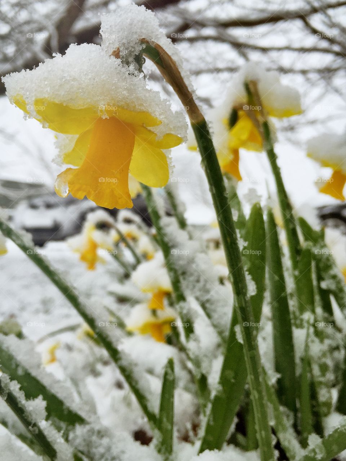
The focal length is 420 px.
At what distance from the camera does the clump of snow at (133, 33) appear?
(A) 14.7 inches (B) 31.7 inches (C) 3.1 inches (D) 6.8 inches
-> D
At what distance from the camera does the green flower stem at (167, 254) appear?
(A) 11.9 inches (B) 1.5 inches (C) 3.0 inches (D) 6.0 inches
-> A
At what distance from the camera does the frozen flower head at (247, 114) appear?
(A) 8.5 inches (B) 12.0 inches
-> B
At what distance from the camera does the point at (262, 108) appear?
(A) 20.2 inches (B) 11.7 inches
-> B
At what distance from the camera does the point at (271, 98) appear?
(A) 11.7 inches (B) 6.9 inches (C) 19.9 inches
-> A
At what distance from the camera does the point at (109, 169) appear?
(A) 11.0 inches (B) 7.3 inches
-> B
